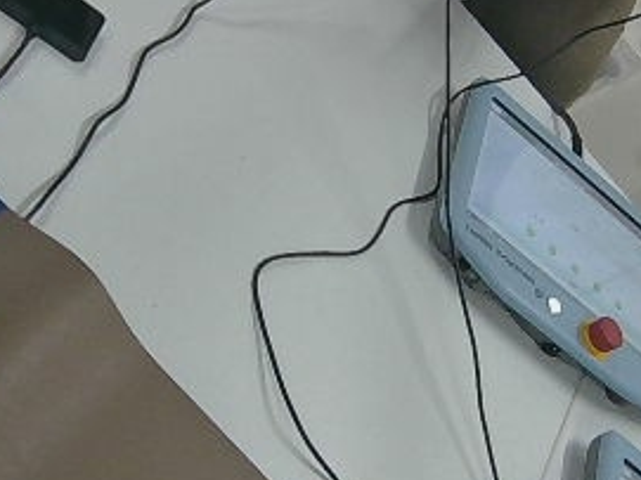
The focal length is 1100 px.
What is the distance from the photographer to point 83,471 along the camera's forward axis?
18.28 inches

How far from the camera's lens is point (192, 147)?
2.499 ft

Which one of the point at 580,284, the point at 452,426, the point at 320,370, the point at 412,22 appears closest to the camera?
the point at 320,370

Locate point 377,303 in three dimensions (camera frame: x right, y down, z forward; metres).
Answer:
(0.042, 0.047, 0.812)

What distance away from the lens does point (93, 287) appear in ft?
1.660

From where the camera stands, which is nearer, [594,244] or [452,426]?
[452,426]

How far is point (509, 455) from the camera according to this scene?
827 mm

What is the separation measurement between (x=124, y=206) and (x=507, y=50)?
2.048ft

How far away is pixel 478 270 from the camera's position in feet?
2.853

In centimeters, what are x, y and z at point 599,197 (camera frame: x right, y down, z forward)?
(26.4, -4.0, 104.2)

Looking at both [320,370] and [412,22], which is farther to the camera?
[412,22]

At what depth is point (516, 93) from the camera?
42.98 inches

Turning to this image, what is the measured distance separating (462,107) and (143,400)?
1.824 feet

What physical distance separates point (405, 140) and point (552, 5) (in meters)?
0.356

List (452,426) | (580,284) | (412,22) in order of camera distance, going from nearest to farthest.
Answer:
1. (452,426)
2. (580,284)
3. (412,22)

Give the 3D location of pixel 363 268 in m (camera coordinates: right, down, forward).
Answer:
(0.032, 0.021, 0.821)

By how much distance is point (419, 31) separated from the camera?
103.2 cm

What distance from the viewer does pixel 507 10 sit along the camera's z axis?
47.12 inches

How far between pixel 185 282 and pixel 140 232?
0.042m

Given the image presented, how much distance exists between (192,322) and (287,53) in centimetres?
28.8

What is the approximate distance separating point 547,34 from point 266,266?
0.576 metres

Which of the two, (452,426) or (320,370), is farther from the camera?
(452,426)

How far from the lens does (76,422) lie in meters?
0.473
